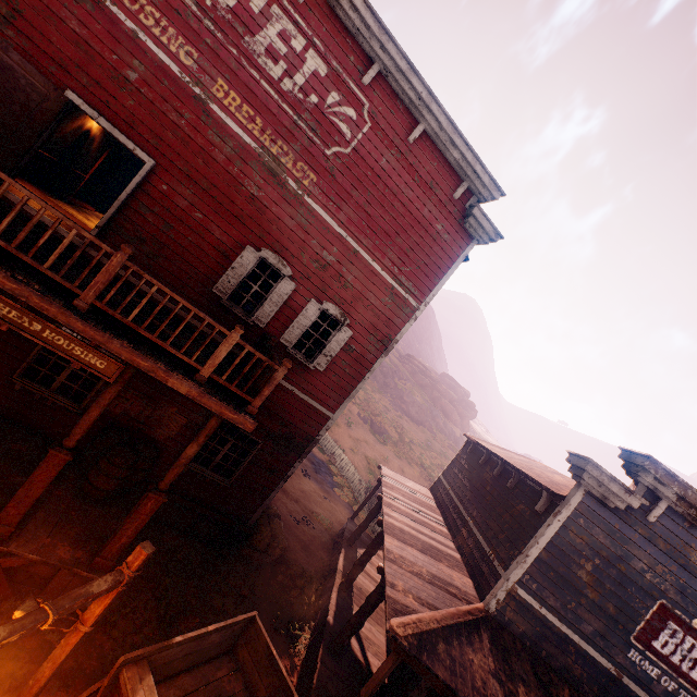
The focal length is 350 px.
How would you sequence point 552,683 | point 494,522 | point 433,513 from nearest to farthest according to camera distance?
point 552,683, point 494,522, point 433,513

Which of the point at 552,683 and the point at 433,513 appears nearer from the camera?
the point at 552,683

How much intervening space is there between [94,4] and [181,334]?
6.24 metres

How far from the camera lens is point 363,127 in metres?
8.45

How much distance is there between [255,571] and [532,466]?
8.98 metres

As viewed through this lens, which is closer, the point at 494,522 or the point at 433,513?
the point at 494,522

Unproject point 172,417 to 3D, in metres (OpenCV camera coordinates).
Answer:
(-4.37, 1.72, 8.66)

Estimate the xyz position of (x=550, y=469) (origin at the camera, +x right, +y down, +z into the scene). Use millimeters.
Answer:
(6834, 4108, 11789)

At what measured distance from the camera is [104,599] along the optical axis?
4.12 metres

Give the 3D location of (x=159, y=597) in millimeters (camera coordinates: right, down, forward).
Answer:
(-4121, 5428, 7602)

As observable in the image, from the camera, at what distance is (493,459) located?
470 inches

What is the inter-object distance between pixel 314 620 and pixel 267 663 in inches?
174

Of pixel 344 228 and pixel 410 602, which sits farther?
pixel 344 228

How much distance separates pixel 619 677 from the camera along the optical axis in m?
7.12

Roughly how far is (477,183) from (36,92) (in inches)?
381

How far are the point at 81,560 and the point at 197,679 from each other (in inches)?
111

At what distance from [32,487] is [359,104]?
10.0 metres

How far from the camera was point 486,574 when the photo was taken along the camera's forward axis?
26.7 feet

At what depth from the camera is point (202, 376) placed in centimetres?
557

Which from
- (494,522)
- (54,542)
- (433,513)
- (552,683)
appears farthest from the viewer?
(433,513)

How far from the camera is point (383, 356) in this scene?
10.1m

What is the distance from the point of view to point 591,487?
7367 mm

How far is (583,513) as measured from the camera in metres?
7.43
